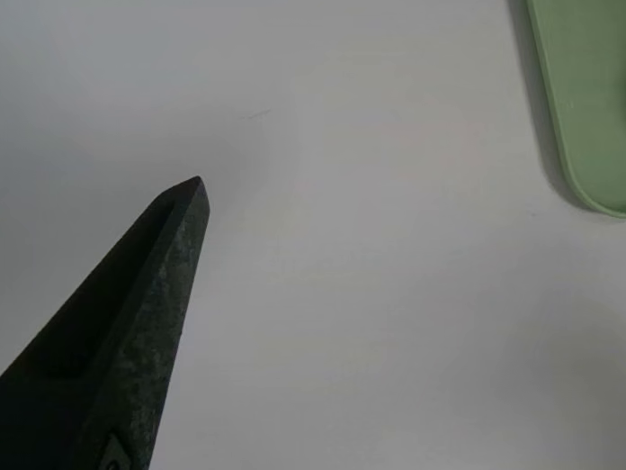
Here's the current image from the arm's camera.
Operator: So how far is pixel column 429, row 18 from pixel column 98, row 418, in inches? A rough figure will do.
Robot: About 11 inches.
Operator: how far is pixel column 550, row 329 from pixel column 77, row 84 in real life
Answer in inches. A rough figure will do.
Robot: About 11 inches.
Operator: Where along the depth axis is pixel column 429, row 18, counting from the camera, in inches? A rough figure will do.
Robot: About 12 inches.
Operator: What distance is pixel column 246, row 122 from the camera at, in inches? A rough figure will do.
Robot: About 12 inches.
